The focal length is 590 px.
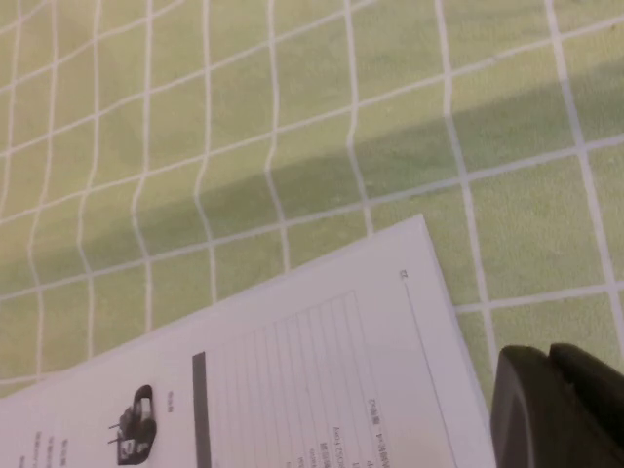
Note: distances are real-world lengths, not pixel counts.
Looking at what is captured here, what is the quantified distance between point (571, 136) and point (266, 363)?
15.3cm

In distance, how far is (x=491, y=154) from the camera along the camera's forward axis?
0.234 meters

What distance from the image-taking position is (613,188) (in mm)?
211

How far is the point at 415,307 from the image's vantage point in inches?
9.14

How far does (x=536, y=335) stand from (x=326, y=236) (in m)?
0.100

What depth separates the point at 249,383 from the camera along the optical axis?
25.9cm

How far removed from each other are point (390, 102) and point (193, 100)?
124 mm

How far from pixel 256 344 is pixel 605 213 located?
5.94 inches

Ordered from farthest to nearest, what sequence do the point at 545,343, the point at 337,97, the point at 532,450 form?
1. the point at 337,97
2. the point at 545,343
3. the point at 532,450

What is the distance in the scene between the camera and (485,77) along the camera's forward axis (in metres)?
0.247

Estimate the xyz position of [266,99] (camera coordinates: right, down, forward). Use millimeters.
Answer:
(-22, -74, 308)

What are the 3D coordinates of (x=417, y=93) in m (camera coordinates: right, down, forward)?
(0.048, -0.066, 0.261)

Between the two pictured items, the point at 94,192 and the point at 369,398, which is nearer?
the point at 369,398

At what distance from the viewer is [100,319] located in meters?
0.331

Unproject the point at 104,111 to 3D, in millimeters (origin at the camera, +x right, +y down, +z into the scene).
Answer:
(-129, -82, 374)

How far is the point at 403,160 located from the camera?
254 millimetres

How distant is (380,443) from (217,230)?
0.446 feet

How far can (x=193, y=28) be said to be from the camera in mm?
352

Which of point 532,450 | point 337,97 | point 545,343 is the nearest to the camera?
point 532,450

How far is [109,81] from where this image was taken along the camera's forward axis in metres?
0.379

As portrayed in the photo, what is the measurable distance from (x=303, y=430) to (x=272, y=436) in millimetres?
15

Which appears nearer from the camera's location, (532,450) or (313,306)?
(532,450)
